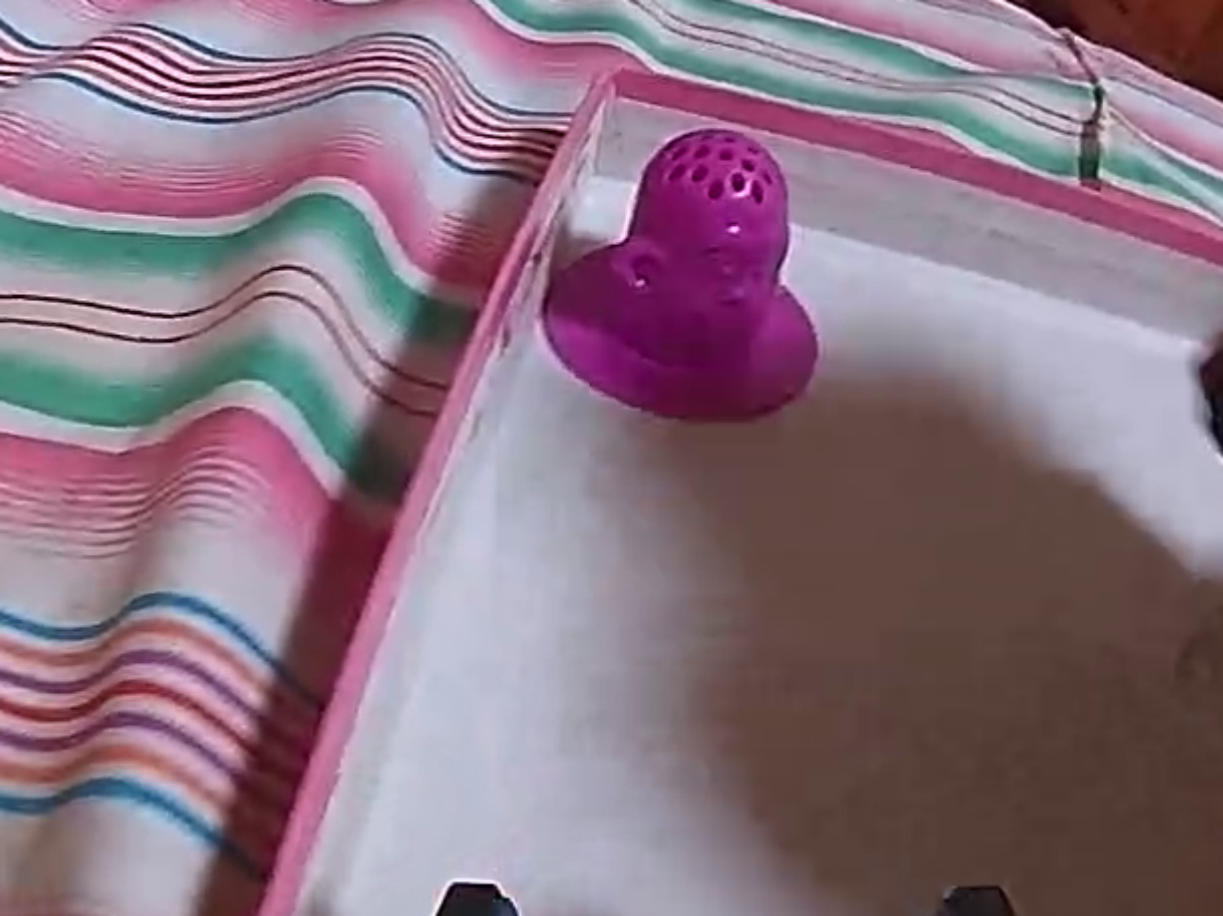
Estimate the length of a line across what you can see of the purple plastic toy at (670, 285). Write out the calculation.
True size ≈ 5.0 cm
Edge pixels: (646, 167), (699, 420)
Apparent size = sqrt((699 - 646)^2 + (420 - 167)^2) = 258 px
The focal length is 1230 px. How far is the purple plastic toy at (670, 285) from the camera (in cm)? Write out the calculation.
Depth = focal length * true size / apparent size = 1230 * 5.0 / 258 = 23.8 cm
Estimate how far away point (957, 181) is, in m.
0.276
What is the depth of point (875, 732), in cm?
19.8
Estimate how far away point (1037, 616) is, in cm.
22.4
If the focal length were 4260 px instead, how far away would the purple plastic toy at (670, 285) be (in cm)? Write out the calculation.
Depth = focal length * true size / apparent size = 4260 * 5.0 / 258 = 82.6 cm
